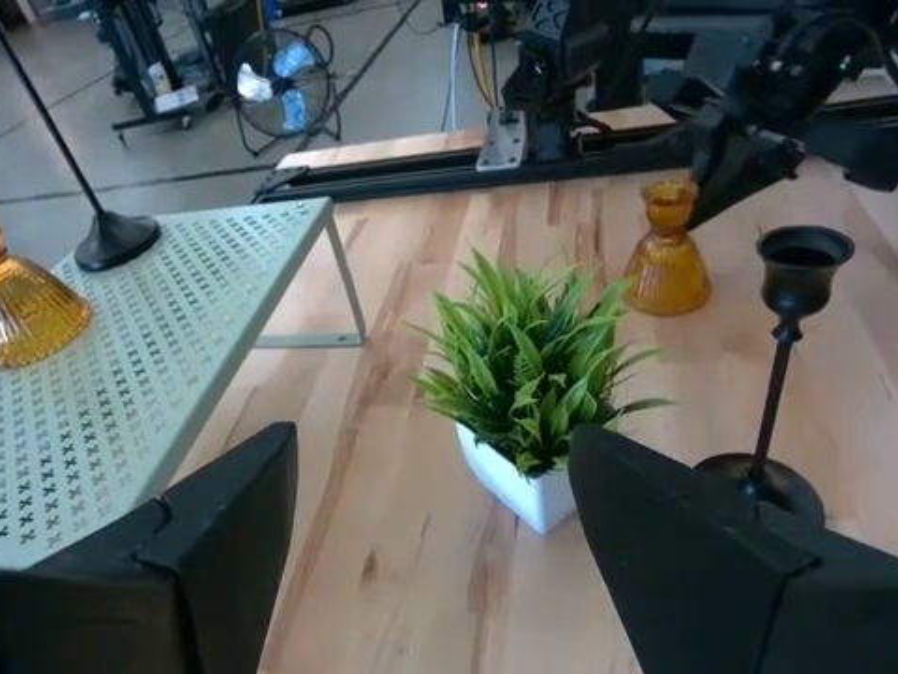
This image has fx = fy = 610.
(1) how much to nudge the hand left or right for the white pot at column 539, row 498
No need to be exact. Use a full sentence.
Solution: The left-right offset of the white pot at column 539, row 498 with respect to the end effector is 7 centimeters right.
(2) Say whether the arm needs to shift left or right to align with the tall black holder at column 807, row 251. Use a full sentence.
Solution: Relative to my fingers, the tall black holder at column 807, row 251 is on my right.
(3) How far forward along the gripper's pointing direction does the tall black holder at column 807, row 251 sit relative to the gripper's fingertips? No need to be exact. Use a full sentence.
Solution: The along-axis distance from the fingertips to the tall black holder at column 807, row 251 works out to 14 centimeters.
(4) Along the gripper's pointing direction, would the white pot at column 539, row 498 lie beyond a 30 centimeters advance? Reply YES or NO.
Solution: NO
